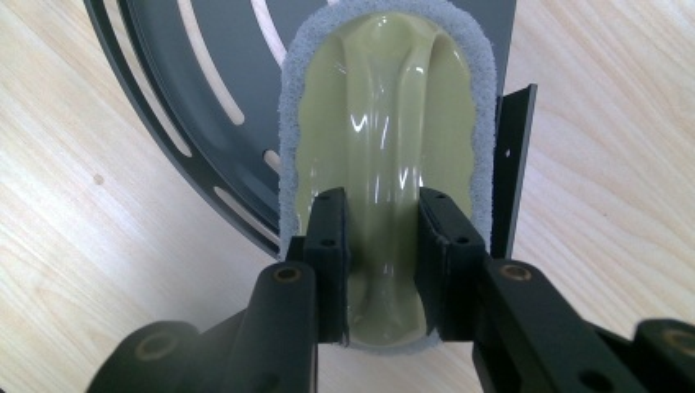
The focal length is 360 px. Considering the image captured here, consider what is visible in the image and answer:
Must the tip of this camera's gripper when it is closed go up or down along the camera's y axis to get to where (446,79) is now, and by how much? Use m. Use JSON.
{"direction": "up", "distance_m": 0.042}

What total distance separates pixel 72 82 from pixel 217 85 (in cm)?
8.5

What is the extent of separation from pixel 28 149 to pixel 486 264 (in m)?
0.26

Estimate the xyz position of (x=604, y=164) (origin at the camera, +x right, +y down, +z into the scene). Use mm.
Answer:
(150, -18, 206)

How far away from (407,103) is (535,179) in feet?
0.49

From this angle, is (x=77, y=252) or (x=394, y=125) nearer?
(x=394, y=125)

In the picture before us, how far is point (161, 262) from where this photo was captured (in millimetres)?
219

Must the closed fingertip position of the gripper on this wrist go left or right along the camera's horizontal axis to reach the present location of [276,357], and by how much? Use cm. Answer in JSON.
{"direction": "left", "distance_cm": 1.9}

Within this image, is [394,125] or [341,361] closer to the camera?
[394,125]

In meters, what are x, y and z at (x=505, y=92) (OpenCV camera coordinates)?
(0.090, -0.059, 0.201)

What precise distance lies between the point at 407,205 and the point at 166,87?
17.4 centimetres

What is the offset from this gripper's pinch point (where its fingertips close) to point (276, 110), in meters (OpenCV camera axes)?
(-0.049, -0.056, 0.092)

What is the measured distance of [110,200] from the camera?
21.4cm

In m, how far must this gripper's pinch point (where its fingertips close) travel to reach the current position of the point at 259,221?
0.12

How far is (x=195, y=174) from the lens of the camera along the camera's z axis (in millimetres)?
179

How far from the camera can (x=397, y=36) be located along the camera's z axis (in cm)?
9.6

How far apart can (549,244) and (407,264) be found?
159 millimetres

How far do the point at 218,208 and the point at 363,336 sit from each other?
10.8 cm

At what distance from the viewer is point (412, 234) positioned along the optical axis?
3.74 inches

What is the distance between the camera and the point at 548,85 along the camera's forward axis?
0.20 meters

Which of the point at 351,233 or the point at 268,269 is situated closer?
the point at 268,269

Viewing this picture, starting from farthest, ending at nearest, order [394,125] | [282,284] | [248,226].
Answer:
[248,226] > [394,125] > [282,284]

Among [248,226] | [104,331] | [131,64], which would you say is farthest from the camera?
[104,331]

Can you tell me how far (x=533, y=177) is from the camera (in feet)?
0.68

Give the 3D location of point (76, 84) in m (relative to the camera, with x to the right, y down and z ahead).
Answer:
(-0.157, -0.065, 0.205)

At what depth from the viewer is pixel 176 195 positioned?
0.21 meters

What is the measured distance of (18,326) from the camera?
0.23m
